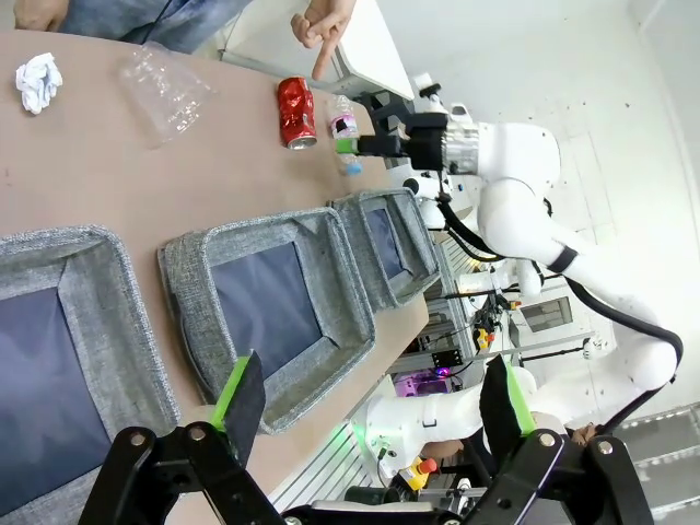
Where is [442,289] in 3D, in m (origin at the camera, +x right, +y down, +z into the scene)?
(0.444, 0.109, 2.009)

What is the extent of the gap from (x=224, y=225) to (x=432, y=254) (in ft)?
2.096

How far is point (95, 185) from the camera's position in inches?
13.25

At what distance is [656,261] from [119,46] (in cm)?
394.5

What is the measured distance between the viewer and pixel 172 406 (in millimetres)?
277

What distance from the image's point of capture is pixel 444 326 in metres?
2.180

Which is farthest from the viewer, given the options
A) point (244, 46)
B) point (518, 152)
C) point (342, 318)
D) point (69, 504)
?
point (244, 46)

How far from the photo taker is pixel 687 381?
9.625 feet

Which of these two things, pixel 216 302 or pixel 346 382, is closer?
pixel 216 302

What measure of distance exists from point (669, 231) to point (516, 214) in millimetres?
3445

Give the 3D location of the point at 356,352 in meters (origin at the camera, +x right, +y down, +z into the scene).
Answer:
(0.000, 0.127, 0.587)

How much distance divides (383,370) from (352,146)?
42.6 cm

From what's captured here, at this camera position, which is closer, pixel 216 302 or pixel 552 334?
pixel 216 302

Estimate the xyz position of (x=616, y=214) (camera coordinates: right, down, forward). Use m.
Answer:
(2.301, -0.470, 2.972)

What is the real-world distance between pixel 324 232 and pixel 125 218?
305 millimetres

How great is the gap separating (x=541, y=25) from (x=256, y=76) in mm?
3298

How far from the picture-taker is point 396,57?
1480 millimetres

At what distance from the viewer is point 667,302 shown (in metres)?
2.908

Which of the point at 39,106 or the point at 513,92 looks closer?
the point at 39,106

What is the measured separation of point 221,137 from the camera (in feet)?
1.690

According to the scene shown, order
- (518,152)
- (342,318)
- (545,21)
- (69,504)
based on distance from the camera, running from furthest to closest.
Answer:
(545,21), (342,318), (518,152), (69,504)

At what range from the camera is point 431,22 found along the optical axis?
9.180 feet

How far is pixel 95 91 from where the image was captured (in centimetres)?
34.3
